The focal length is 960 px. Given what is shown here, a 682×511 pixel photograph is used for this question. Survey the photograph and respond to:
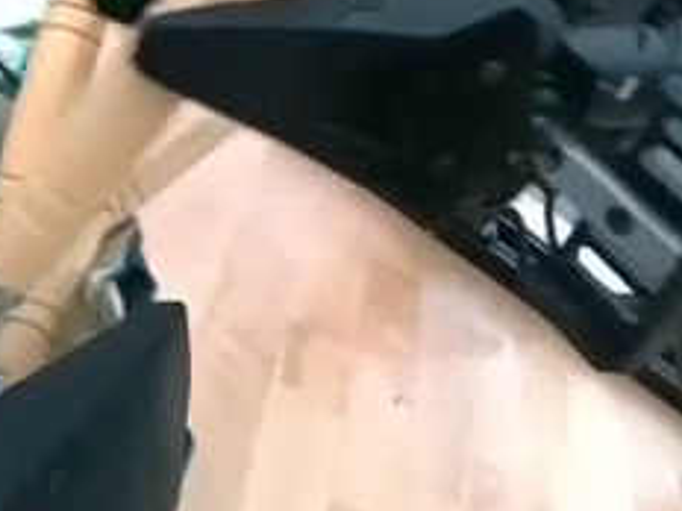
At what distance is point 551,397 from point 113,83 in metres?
0.503

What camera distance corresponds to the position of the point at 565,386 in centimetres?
70.2

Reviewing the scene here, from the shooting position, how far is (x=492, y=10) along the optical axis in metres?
0.183

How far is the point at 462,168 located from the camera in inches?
8.12

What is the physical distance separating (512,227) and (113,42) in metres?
0.539

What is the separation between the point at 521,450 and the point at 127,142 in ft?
1.419

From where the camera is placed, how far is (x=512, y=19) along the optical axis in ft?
0.599

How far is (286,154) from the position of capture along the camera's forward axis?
664 mm

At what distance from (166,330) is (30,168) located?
152 millimetres

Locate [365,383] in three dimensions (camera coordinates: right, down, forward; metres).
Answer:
(0.014, 0.072, 0.556)

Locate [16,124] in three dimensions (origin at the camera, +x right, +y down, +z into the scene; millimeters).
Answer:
(-82, -33, 237)

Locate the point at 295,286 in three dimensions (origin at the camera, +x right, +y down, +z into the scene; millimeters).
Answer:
(-27, 17, 571)

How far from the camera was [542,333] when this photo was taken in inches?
28.87

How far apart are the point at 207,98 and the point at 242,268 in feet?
1.218

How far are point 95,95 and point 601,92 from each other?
0.410ft

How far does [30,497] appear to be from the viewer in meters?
0.069

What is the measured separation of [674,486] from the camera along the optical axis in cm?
70.6

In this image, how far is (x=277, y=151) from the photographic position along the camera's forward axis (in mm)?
659
